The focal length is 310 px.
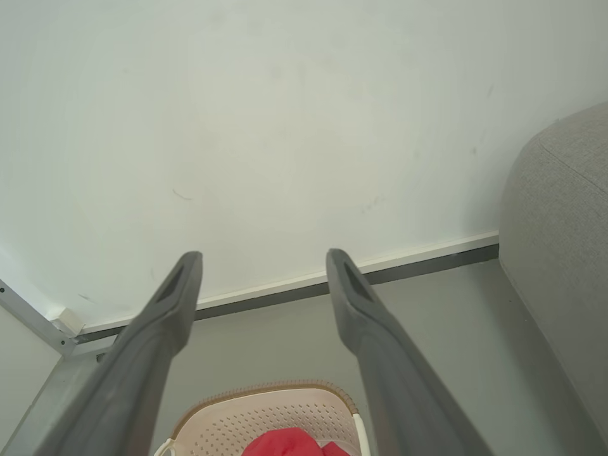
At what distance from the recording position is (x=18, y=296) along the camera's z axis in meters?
0.66

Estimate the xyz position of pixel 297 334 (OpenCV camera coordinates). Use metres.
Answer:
(-0.014, 0.230, 0.672)

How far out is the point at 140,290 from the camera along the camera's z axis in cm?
75.2

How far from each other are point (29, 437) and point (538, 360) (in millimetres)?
1027

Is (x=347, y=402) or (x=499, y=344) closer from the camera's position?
(x=347, y=402)

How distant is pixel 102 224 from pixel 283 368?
49.2 centimetres

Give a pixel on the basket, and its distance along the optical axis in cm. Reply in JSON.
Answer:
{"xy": [276, 406], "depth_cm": 46.3}

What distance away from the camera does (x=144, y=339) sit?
0.251 ft

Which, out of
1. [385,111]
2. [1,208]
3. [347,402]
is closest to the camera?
[347,402]

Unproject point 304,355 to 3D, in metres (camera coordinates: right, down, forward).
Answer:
(0.001, 0.256, 0.625)

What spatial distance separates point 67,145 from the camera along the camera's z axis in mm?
539

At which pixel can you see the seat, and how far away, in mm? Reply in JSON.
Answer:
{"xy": [605, 235], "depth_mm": 295}

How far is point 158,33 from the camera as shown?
17.34 inches

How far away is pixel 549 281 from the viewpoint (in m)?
0.37

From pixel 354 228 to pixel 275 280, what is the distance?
0.23 metres

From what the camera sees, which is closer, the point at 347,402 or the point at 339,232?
the point at 347,402

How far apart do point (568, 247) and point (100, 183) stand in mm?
730

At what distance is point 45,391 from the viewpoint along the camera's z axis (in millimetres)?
684

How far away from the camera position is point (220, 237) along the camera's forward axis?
0.66 meters
